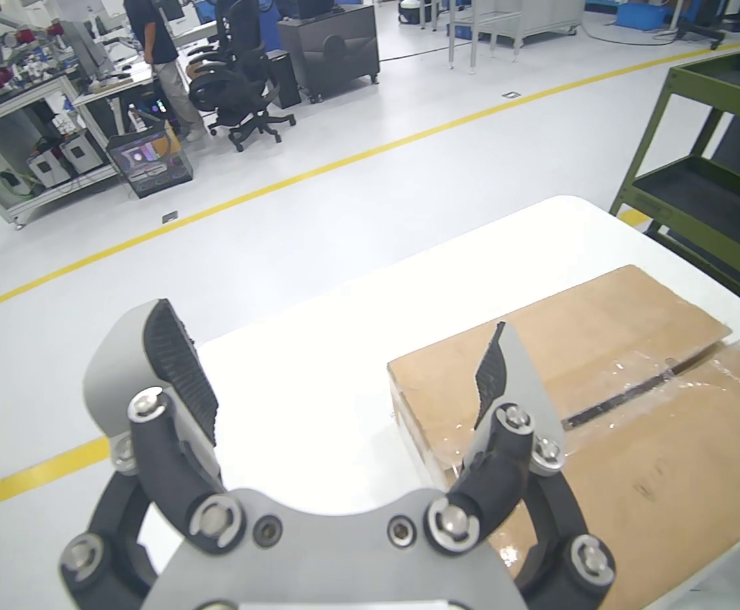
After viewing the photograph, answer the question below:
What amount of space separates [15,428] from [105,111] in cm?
232.7

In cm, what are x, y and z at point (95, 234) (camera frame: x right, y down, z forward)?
(-194.8, -50.5, 200.7)

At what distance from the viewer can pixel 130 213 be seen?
2140mm

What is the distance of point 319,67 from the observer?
2942 mm

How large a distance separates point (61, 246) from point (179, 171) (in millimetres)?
1013

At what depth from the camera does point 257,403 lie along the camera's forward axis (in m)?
0.480

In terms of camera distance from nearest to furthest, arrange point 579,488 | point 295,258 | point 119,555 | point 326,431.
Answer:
1. point 119,555
2. point 579,488
3. point 326,431
4. point 295,258

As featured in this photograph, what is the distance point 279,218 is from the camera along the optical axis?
1.882 m

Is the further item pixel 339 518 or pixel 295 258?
pixel 295 258

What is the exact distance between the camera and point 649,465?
24.2 centimetres

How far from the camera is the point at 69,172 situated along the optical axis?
2273 millimetres

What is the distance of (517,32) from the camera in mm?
3228

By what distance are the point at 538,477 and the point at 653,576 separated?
23.6 cm

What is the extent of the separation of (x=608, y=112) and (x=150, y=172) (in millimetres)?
3455

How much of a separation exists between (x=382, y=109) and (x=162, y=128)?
1822 millimetres

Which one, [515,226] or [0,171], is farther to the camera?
[0,171]

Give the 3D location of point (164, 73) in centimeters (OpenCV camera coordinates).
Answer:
(-171.9, -196.2, 241.3)

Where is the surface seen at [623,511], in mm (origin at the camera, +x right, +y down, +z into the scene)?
(183, 149, 226)

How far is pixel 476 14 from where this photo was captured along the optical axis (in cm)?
301.9

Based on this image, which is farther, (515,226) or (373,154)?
(373,154)

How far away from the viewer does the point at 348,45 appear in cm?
292.4

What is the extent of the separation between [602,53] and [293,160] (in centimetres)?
343.9

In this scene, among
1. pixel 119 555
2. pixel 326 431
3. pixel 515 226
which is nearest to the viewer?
pixel 119 555
